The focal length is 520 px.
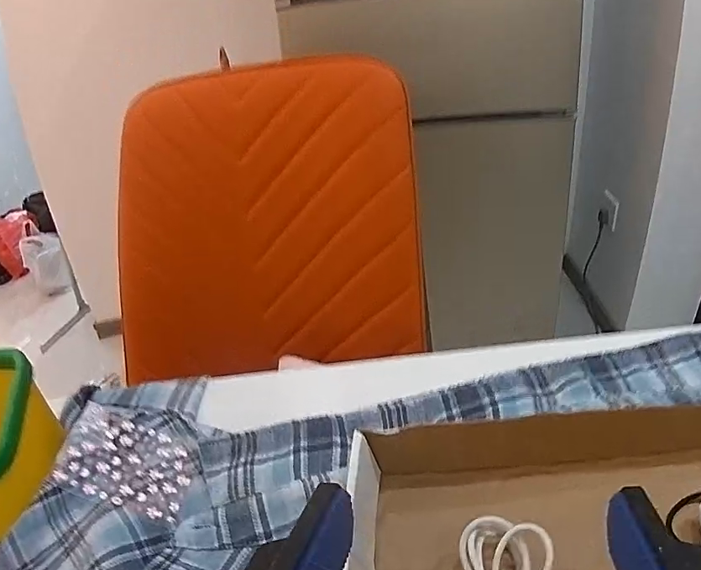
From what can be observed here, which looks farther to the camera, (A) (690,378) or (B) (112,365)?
(B) (112,365)

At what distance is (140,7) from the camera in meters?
1.176

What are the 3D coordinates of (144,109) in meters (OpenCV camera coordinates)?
(-0.239, -0.199, 0.527)

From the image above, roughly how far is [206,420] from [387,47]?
0.688 meters

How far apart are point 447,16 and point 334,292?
540 millimetres

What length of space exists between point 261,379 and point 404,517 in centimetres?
16.2

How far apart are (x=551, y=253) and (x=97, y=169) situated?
1.310m

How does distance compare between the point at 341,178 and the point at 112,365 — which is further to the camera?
the point at 112,365

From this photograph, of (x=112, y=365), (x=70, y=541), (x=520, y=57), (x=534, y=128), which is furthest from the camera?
(x=112, y=365)

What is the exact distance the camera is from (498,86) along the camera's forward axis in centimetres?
83.6

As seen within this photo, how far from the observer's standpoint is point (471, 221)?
98.9cm

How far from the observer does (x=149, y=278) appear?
58.6 cm

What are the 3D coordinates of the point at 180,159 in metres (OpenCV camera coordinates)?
(-0.189, -0.138, 0.530)

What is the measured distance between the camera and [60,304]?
6.646 ft

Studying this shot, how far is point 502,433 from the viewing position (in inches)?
9.87

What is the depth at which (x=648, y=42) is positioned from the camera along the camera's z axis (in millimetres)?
941

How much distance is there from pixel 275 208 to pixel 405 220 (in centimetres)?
13.7

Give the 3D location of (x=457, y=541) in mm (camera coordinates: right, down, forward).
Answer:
(50, 129, 234)

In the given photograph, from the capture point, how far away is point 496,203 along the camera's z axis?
96.6cm

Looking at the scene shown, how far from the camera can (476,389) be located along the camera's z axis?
324 millimetres

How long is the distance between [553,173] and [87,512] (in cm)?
93.3

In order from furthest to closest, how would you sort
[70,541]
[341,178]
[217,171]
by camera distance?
[217,171] > [341,178] > [70,541]

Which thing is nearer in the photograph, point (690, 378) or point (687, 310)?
point (690, 378)
